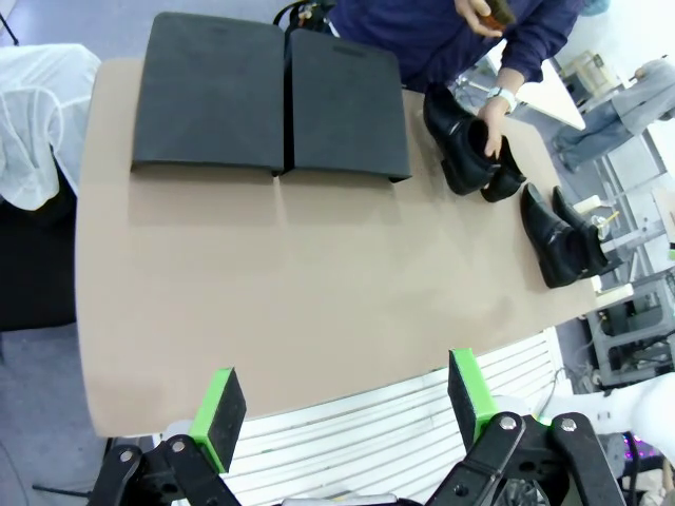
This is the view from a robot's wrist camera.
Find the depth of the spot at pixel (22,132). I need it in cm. Approx. 66.7 cm.
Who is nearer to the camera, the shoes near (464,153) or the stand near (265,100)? The stand.
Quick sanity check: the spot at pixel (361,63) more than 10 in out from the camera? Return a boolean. True
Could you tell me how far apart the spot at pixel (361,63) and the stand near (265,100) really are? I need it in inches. Approx. 7.9 in.
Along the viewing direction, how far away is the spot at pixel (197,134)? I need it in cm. Approx. 47.0 cm.
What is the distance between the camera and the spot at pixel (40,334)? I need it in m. Approx. 1.034 m.
